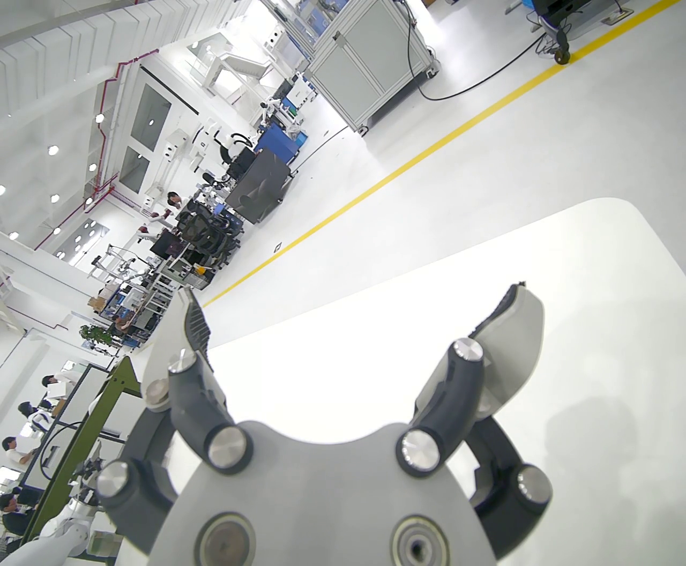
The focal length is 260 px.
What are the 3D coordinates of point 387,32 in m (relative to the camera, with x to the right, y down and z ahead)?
(0.372, -1.776, 1.805)

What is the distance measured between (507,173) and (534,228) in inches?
43.10

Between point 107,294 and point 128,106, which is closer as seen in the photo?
point 107,294

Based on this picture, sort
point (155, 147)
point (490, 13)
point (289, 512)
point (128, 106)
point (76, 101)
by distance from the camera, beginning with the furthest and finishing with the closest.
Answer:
1. point (155, 147)
2. point (128, 106)
3. point (76, 101)
4. point (490, 13)
5. point (289, 512)

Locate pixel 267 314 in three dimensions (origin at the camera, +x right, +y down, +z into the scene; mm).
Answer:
(-570, 364, 2051)

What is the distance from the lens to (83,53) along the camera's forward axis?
10.653 ft

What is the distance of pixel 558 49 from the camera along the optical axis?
1.15 meters

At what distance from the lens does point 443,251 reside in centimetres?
113.9

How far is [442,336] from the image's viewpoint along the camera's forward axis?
0.26 metres

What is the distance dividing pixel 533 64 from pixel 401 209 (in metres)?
1.14

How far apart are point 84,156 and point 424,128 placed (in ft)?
21.06

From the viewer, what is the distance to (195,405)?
0.213ft

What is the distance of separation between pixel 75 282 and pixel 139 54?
13.155 ft

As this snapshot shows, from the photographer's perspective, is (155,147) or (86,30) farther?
(155,147)

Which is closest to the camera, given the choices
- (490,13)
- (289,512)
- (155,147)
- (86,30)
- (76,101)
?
(289,512)

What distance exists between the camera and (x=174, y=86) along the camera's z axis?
14.650 feet

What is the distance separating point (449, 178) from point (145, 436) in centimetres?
156.5

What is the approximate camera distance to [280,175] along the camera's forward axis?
111.75 inches

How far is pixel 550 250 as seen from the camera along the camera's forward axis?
223 millimetres

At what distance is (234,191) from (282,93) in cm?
254.1

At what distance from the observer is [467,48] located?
2146 mm

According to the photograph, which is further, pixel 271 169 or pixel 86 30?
pixel 86 30

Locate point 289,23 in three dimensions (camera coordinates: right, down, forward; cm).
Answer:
(-45.0, -230.5, 224.6)
